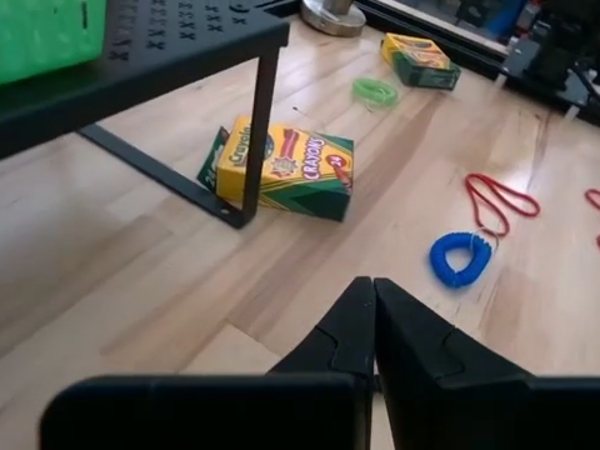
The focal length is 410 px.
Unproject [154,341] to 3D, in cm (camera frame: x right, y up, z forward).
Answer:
(-7.5, -6.1, 21.7)

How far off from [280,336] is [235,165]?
0.124 m

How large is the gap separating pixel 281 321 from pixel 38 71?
0.542 ft

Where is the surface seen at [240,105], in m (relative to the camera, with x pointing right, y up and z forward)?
(-0.056, 0.115, 0.396)

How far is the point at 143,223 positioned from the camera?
0.897 ft

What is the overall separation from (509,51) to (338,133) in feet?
1.351

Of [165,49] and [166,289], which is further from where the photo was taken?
[166,289]

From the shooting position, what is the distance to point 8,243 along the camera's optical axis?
247 mm

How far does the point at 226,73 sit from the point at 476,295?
1.091 feet

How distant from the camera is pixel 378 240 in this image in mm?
297

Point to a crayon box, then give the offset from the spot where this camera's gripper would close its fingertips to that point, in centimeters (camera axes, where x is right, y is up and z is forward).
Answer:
(290, 169), offset (-2.6, 6.0, 18.7)

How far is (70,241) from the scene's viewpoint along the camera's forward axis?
0.254 metres

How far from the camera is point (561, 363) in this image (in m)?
0.245

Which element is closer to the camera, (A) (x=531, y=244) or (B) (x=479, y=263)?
(B) (x=479, y=263)

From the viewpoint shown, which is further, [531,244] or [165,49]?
[531,244]

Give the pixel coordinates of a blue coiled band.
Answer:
(459, 260)

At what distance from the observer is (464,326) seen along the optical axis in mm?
253

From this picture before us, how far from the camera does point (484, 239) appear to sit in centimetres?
30.4

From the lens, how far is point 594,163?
44.5 centimetres
